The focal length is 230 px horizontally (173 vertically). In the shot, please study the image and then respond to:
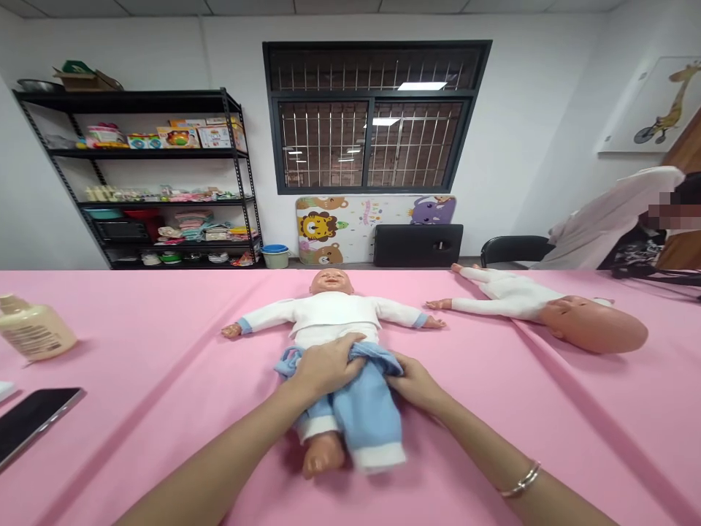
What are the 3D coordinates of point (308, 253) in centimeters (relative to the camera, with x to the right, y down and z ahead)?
(-43.7, -12.3, 234.0)

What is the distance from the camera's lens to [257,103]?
5.958 ft

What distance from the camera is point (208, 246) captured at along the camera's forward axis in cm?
221.5

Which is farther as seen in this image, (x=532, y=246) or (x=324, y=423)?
(x=532, y=246)

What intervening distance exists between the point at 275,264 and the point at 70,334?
1864mm

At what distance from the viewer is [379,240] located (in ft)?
8.18

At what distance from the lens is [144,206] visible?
6.264 feet

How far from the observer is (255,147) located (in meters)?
2.00

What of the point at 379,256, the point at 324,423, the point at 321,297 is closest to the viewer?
the point at 324,423

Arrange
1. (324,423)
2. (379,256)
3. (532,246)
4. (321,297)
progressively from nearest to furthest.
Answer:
1. (324,423)
2. (321,297)
3. (532,246)
4. (379,256)

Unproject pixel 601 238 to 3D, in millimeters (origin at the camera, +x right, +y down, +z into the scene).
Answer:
(952, -126, 1040)

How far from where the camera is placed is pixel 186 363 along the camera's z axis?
15.35 inches

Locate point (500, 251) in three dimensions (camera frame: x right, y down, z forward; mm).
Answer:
(791, -83, 1373)

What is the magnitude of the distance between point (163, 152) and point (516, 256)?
2.70 meters

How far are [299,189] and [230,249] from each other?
1.04 metres

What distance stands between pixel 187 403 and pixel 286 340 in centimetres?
20.3

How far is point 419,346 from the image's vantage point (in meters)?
0.50

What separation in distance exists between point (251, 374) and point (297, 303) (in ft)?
0.66

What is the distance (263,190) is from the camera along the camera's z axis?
83.15 inches

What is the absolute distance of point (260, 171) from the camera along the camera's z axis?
6.677 feet

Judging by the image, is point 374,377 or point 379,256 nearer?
point 374,377

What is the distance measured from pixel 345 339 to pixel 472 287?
0.58m

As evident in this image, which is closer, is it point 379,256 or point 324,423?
point 324,423
